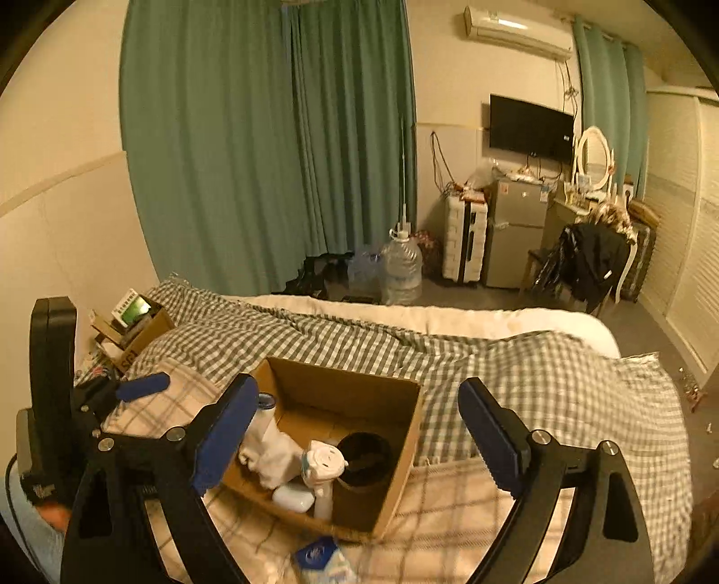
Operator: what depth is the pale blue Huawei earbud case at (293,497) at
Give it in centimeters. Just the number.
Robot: 26.5
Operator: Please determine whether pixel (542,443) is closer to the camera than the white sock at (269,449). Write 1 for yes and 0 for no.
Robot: 1
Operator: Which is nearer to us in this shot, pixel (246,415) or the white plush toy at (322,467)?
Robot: pixel (246,415)
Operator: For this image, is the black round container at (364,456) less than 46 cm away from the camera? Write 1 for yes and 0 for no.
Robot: 1
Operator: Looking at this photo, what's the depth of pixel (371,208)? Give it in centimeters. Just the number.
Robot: 215.1
